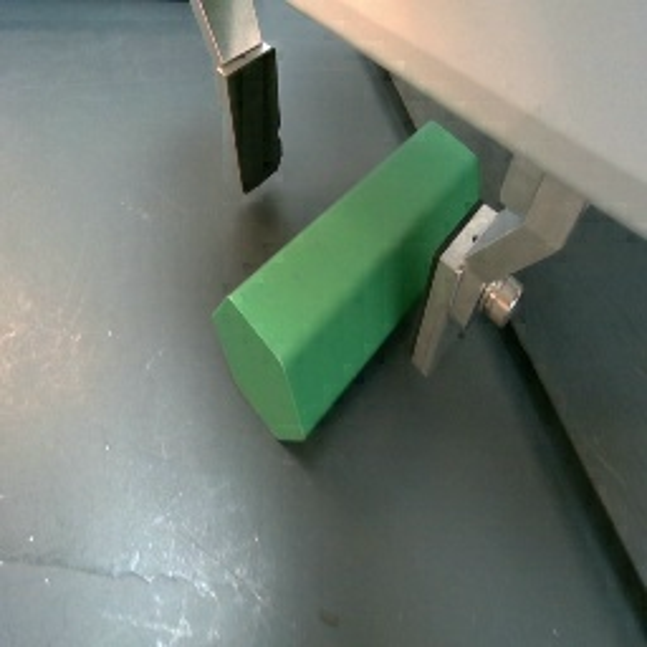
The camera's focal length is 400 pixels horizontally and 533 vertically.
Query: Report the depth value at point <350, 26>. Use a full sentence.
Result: Point <350, 26> is at a depth of 8 centimeters.
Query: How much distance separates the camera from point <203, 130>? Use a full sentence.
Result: Point <203, 130> has a depth from the camera of 19 centimeters.
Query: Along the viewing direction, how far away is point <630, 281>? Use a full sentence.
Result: Measured from the camera, point <630, 281> is 13 centimeters away.
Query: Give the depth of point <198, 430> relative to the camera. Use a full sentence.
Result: Point <198, 430> lies at roughly 13 centimeters from the camera.
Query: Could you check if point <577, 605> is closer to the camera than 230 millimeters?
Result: Yes.
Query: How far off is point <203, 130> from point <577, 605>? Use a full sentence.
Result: Point <577, 605> and point <203, 130> sit about 20 centimeters from each other.
